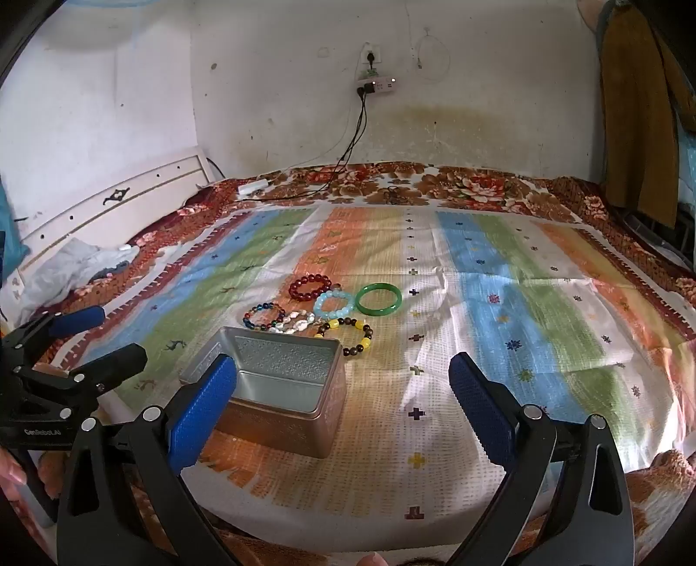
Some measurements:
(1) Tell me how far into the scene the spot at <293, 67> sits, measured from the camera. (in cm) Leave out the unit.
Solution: 90.2
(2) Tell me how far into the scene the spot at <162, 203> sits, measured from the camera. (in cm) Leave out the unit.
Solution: 95.0
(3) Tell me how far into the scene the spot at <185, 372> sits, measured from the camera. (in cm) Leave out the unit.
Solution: 21.6
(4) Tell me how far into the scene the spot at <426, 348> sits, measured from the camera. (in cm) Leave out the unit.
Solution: 30.9
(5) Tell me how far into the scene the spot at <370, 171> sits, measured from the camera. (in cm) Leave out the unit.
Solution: 107.2
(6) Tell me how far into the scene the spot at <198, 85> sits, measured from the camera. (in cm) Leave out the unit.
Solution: 99.1
